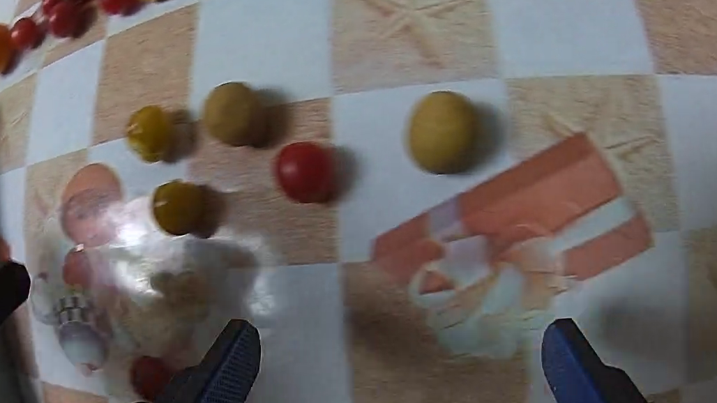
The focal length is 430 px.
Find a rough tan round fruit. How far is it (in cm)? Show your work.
Location: (443, 132)
Endpoints: (436, 173), (448, 91)
Span in pixels = sqrt((448 - 436)**2 + (173 - 91)**2) = 83 px
Actual span ~ 2.7 cm
Depth = focal length * actual span / span in pixels = 430 * 2.7 / 83 = 14.0 cm
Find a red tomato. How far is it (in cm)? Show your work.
Location: (303, 166)
Endpoints: (304, 141), (304, 202)
Span in pixels = 202 - 141 = 61 px
Actual span ~ 2.1 cm
Depth = focal length * actual span / span in pixels = 430 * 2.1 / 61 = 14.8 cm
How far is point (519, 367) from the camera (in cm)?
14.4
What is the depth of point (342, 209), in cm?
15.6
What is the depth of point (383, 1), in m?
0.16
